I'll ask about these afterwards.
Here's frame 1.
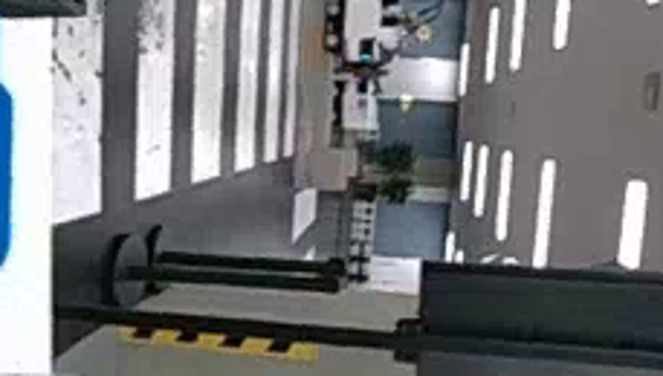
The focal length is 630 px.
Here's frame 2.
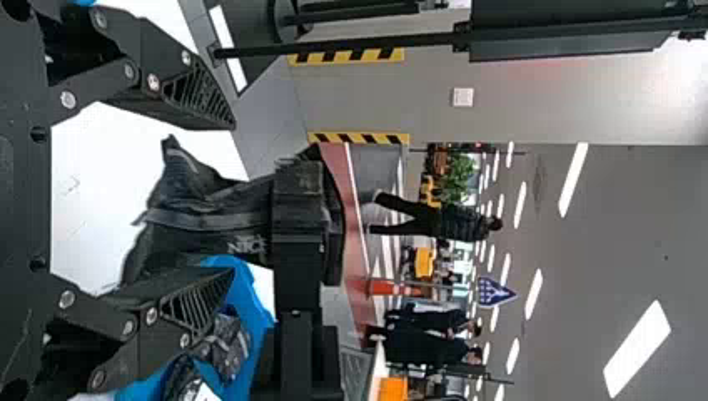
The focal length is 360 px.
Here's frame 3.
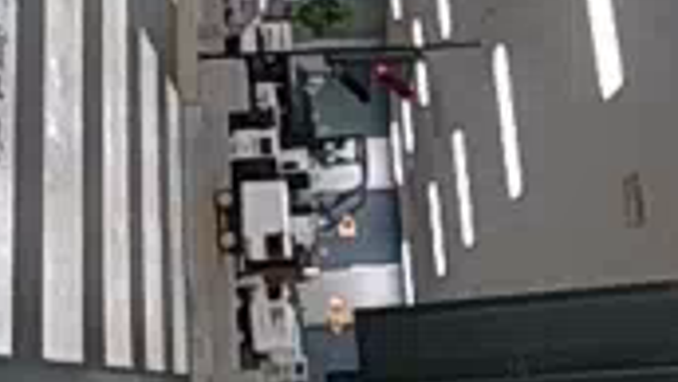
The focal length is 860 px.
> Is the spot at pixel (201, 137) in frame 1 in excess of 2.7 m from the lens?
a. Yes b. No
a. Yes
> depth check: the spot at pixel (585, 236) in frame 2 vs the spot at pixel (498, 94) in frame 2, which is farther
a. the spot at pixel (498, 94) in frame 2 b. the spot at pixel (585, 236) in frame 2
b. the spot at pixel (585, 236) in frame 2
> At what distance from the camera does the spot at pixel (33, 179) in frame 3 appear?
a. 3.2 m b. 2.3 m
a. 3.2 m
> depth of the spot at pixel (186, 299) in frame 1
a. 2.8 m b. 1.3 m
a. 2.8 m
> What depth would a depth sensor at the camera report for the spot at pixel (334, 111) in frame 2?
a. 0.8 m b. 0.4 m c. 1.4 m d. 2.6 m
d. 2.6 m
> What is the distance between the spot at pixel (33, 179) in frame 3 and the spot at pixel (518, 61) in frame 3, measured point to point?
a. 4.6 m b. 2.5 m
a. 4.6 m
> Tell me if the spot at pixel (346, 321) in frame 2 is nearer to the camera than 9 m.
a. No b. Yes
b. Yes
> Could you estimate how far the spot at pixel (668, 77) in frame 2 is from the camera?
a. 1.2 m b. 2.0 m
b. 2.0 m
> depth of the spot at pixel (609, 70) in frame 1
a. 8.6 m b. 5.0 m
b. 5.0 m
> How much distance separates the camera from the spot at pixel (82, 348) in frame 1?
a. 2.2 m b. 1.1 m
a. 2.2 m
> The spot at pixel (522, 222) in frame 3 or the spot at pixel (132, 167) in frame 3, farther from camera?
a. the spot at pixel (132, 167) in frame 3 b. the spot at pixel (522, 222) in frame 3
b. the spot at pixel (522, 222) in frame 3
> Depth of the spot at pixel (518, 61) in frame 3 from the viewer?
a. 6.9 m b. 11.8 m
a. 6.9 m
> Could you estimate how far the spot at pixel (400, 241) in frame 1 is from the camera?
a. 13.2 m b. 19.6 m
a. 13.2 m
